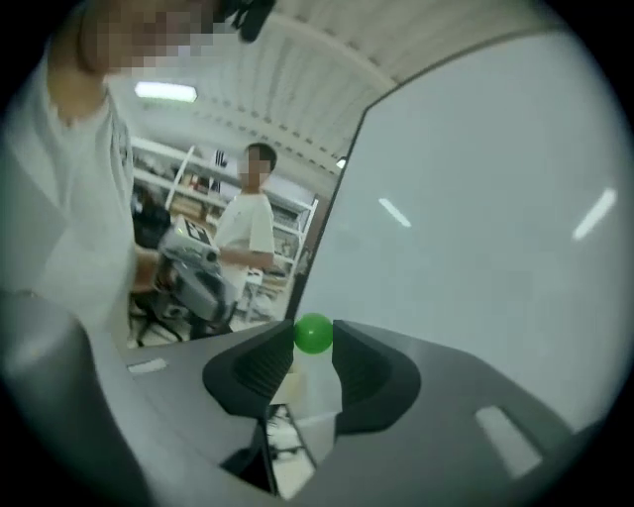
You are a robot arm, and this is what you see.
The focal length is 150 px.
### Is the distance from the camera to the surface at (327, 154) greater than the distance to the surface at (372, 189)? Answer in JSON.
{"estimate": true}

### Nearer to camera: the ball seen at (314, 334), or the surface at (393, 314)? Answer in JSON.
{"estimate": "ball seen at (314, 334)"}

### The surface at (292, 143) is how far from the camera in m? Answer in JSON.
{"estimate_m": 1.881}

